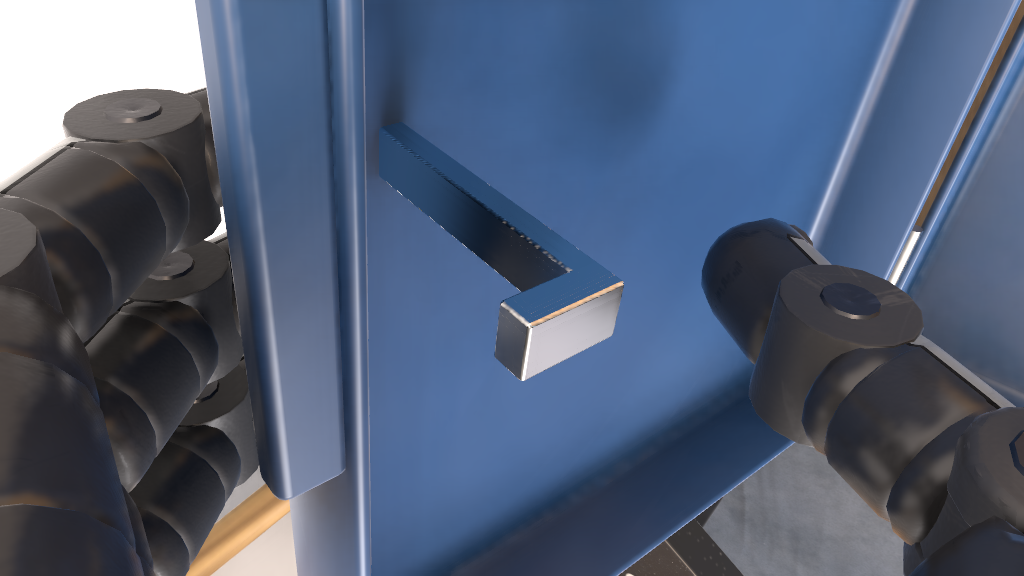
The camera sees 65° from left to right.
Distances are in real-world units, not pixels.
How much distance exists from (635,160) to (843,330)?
6.1cm

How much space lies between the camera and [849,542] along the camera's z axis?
1.556 m

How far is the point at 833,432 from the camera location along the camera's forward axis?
0.339ft

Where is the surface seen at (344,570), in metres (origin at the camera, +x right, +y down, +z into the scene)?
(-0.027, 0.045, 0.128)

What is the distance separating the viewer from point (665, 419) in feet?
0.771

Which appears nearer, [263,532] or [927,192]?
[927,192]

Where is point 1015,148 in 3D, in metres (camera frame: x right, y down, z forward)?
(0.149, -0.041, 0.238)

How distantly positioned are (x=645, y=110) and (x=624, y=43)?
0.017 meters

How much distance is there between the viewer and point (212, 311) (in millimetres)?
111

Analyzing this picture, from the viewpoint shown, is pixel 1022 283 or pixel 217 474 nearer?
pixel 217 474

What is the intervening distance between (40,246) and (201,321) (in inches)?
1.37

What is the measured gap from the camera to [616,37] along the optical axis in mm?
133

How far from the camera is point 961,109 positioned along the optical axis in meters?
0.190

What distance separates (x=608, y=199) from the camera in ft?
0.512

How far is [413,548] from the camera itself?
17.9 centimetres

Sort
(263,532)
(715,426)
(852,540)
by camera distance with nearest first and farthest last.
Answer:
1. (715,426)
2. (263,532)
3. (852,540)

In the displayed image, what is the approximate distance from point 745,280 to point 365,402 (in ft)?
0.197

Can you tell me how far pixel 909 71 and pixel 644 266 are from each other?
0.085m

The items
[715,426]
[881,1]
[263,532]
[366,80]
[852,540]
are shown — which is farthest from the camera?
[852,540]

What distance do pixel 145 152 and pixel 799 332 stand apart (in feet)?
0.280

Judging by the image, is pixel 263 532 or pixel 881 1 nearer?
pixel 881 1

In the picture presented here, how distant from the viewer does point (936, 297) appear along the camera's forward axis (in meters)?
0.271

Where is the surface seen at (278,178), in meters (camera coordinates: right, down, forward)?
(-0.023, -0.011, 0.078)
